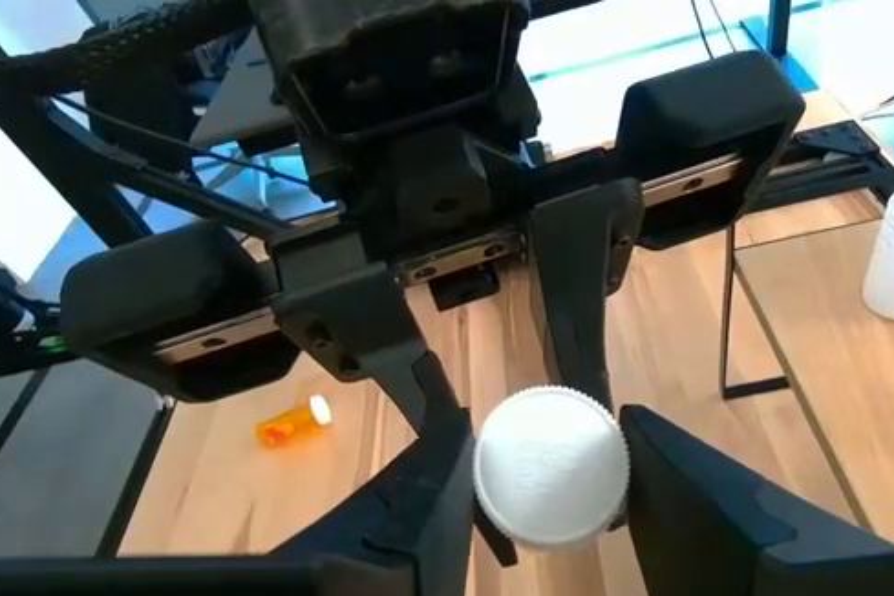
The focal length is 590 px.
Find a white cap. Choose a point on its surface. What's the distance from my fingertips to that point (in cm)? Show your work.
Where the fingertips would meet: pixel (553, 429), depth ≈ 10.9 cm
White cap: pixel (543, 465), depth ≈ 9.6 cm
Ahead = object depth - fingertip depth = 9.6 - 10.9 = -1.3 cm
Right of the fingertips ≈ -0.3 cm
Down from the fingertips ≈ 0.4 cm
Total distance = √(ahead² + right² + down²) = √((-1.3)² + (-0.3)² + 0.4²) = 1.4 cm
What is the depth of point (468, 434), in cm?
9.3
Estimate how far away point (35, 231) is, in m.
2.627
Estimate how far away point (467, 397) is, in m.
0.518
